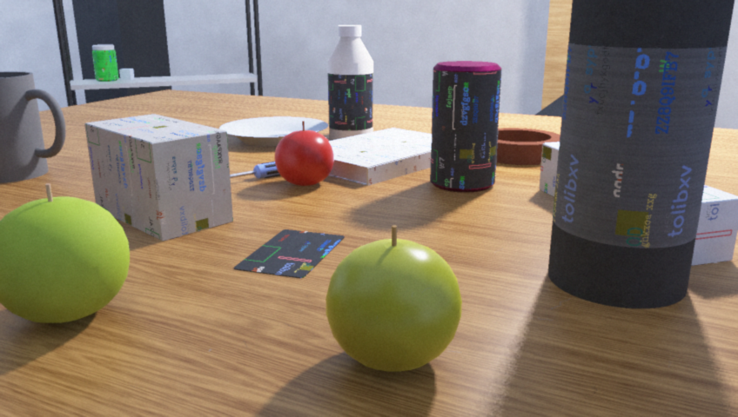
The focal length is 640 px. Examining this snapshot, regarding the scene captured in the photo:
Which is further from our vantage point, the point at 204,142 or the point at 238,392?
the point at 204,142

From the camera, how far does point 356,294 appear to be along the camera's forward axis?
0.301 meters

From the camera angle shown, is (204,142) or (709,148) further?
(204,142)

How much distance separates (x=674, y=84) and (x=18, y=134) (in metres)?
0.618

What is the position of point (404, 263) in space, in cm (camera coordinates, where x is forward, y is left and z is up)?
(30.5, -1.7, -2.6)

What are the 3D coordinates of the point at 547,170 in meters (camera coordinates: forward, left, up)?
(0.622, -0.173, 0.037)

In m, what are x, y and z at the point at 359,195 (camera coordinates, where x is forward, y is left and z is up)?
(0.623, 0.009, 0.012)

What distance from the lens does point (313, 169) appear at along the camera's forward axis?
0.631m

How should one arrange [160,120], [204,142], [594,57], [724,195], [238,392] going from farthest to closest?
[160,120] > [204,142] > [724,195] > [594,57] > [238,392]

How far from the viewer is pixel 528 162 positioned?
0.736 m

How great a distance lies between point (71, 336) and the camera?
36.2cm

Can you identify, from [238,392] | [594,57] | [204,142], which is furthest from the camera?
[204,142]

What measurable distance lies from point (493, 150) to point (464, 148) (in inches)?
1.35

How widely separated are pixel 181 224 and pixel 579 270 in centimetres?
30.4

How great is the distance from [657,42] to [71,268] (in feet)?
1.109

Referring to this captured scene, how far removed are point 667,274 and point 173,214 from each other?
1.168 feet

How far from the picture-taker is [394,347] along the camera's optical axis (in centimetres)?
29.9

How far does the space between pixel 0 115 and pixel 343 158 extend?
35.1 cm

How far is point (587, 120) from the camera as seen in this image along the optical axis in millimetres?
378

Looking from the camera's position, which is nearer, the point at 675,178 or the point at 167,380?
the point at 167,380

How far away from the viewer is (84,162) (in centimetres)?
75.4

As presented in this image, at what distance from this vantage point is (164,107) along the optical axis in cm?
115.1

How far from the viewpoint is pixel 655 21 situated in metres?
0.343
